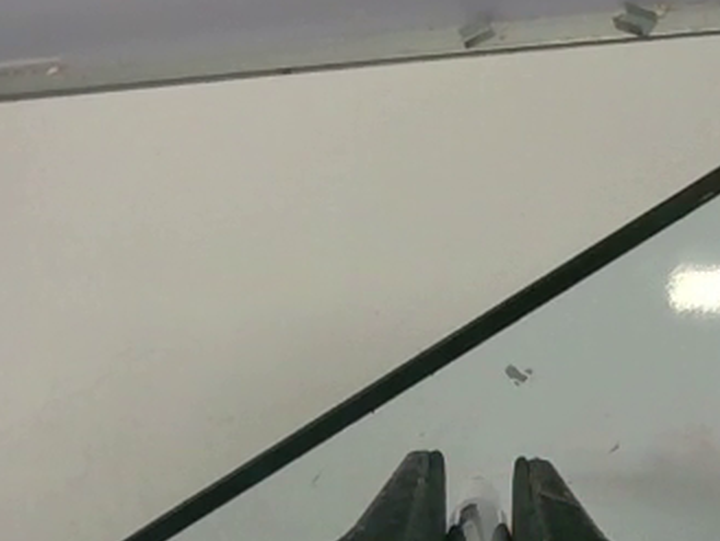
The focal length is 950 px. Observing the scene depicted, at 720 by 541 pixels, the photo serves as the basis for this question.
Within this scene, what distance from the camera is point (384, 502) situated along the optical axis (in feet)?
0.388

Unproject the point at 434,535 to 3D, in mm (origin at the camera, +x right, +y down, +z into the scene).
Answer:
(9, 32, 112)

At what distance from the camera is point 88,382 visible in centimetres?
54.1

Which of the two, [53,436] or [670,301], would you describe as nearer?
[670,301]

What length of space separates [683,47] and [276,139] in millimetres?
241

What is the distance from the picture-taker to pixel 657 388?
22.6 centimetres

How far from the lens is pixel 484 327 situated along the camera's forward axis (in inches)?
9.15

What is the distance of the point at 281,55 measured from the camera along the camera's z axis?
0.645 m

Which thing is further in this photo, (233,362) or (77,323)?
(77,323)

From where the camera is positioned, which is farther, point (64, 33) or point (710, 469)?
point (64, 33)

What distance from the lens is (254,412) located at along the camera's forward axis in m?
0.480

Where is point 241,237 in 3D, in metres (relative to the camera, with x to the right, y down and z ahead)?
(-0.064, -0.017, 0.555)

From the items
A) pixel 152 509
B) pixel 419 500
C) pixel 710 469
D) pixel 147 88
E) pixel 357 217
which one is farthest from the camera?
pixel 147 88

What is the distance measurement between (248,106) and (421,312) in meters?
0.214

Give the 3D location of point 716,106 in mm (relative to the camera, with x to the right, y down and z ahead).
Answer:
(181, -84, 471)

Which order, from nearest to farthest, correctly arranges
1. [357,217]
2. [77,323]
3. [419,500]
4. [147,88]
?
[419,500] → [357,217] → [77,323] → [147,88]

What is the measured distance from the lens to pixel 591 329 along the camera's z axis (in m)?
0.228

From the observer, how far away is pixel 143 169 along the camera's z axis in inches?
24.50

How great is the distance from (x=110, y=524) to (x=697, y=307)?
347 millimetres

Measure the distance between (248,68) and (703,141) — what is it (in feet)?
1.031

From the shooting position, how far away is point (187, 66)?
68.0 cm

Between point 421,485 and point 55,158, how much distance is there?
0.585 metres
